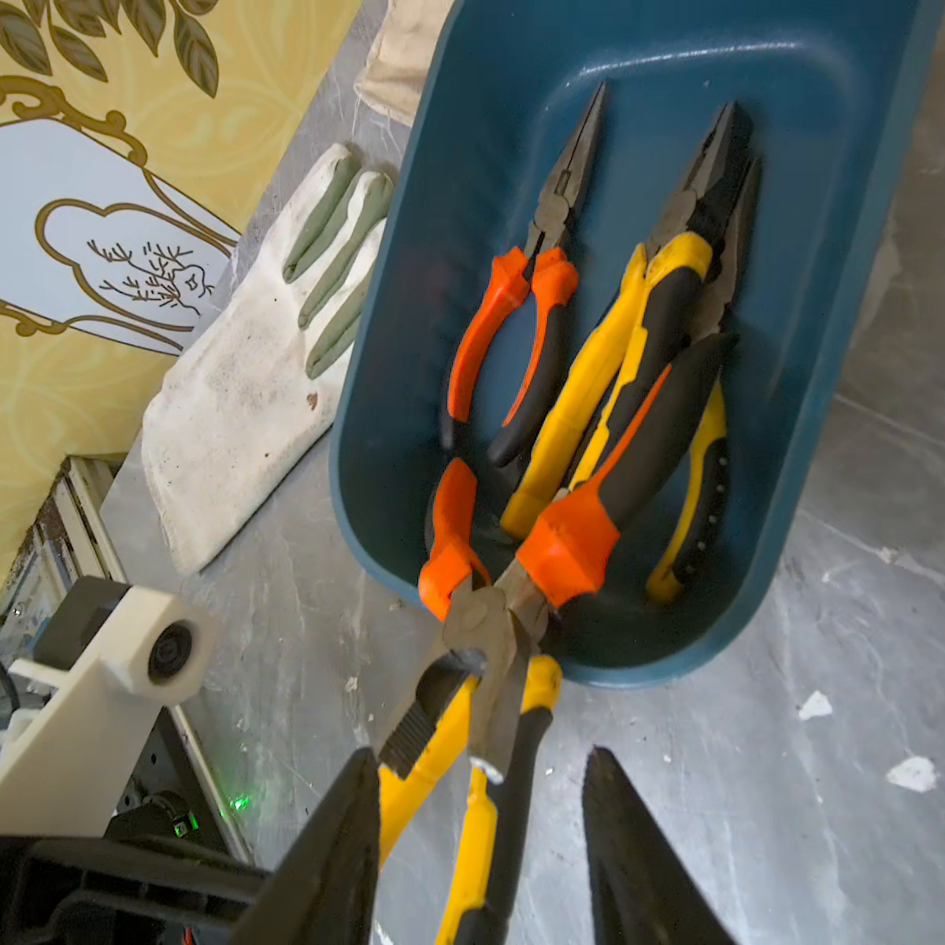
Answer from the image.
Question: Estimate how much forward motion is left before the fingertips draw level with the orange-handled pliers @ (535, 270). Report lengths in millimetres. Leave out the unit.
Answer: 188

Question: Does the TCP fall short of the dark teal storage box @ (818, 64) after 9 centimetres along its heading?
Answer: Yes.

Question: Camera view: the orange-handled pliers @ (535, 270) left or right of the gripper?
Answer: right

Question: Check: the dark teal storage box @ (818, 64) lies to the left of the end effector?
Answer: No.

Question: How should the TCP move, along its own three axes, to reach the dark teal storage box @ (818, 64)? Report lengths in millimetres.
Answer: 126 to the right; 127 up; 176 forward

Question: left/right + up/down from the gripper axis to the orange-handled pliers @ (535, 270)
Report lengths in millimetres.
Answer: 28 to the right; 58 up

